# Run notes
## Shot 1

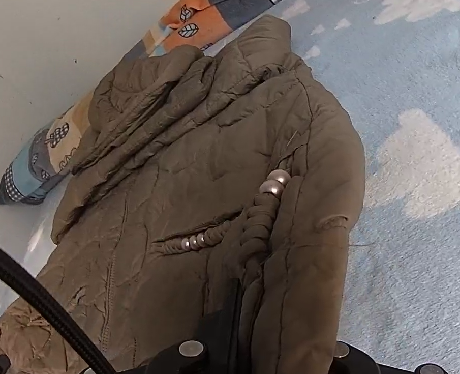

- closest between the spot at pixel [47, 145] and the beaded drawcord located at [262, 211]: the beaded drawcord located at [262, 211]
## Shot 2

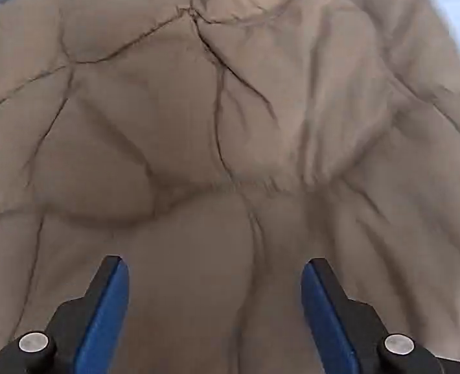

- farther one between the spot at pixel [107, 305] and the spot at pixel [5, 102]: the spot at pixel [5, 102]
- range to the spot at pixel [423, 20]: 7 in
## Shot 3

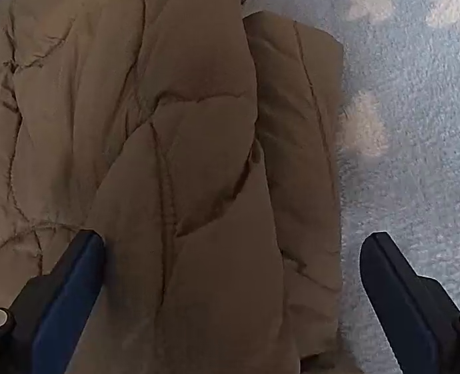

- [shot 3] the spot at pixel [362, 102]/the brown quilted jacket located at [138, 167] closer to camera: the brown quilted jacket located at [138, 167]
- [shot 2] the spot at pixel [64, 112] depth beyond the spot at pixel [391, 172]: 2 in
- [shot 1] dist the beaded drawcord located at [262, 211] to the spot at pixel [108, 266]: 9 in
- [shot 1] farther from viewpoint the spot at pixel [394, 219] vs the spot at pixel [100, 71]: the spot at pixel [100, 71]
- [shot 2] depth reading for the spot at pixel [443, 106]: 6 in
